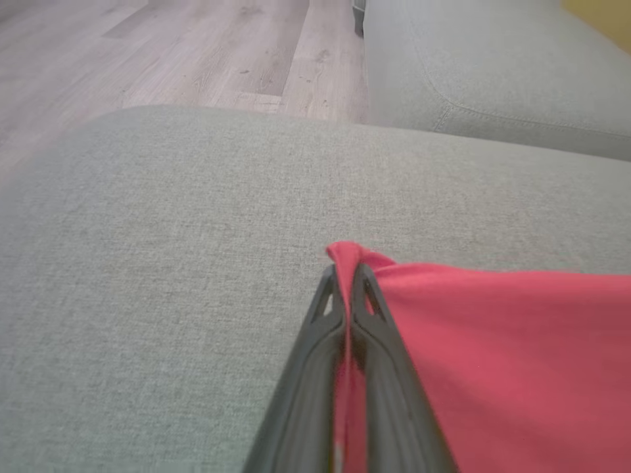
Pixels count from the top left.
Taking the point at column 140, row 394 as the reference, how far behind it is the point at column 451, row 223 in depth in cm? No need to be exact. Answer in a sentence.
The point at column 451, row 223 is farther by 7 centimeters.
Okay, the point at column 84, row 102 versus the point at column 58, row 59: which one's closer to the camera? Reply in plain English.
The point at column 84, row 102, by the look of it.
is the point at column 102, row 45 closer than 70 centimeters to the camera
Nope.
